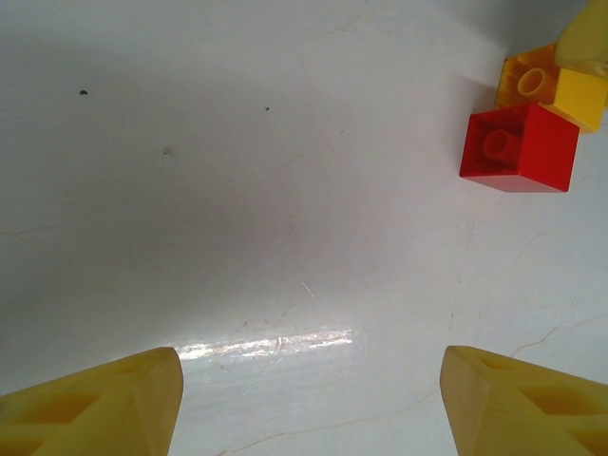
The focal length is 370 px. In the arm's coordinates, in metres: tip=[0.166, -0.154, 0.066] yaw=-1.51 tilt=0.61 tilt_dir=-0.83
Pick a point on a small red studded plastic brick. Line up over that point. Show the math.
Small red studded plastic brick: pixel (520, 147)
Where the gripper would land: (242, 312)
Error right in the picture ~ 0.117 m
Error up in the picture ~ 0.063 m
Picture right, in the arm's axes = (cos(yaw), sin(yaw)) = (cos(-1.51), sin(-1.51)) = (0.061, -0.998)
Picture up, in the arm's axes = (-sin(yaw), cos(yaw)) = (0.998, 0.061)
Move = error right * picture right + error up * picture up = 0.117 * (0.061, -0.998) + 0.063 * (0.998, 0.061) = (0.070, -0.113) m
Goal = tip + move = (0.166, -0.154) + (0.070, -0.113) = (0.236, -0.267) m
Length of the move = sqrt(0.070**2 + (-0.113)**2) = 0.133 m
Lined up to begin with (within 0.02 m)? 0.133 >= 0.02, so no
